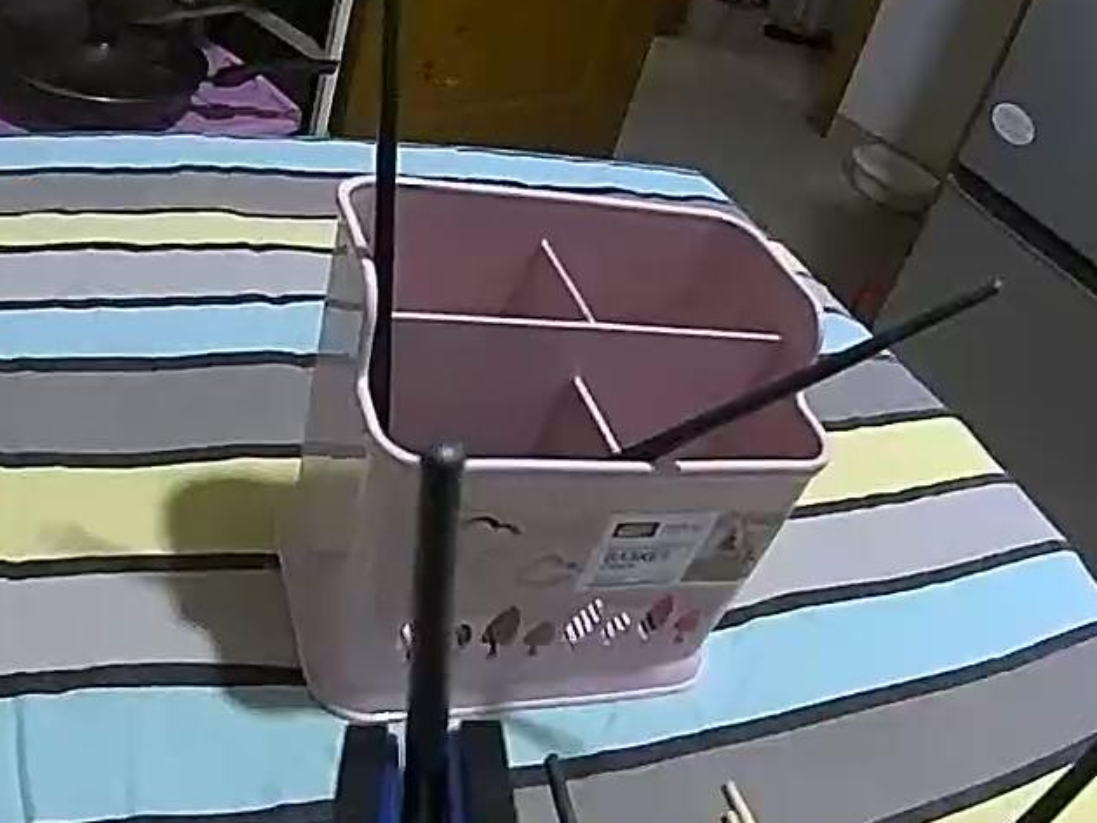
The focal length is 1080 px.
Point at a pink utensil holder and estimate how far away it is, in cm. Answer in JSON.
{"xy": [561, 322], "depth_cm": 30.6}
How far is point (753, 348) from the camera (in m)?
0.33
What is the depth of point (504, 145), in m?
2.07
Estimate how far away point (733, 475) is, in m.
0.30
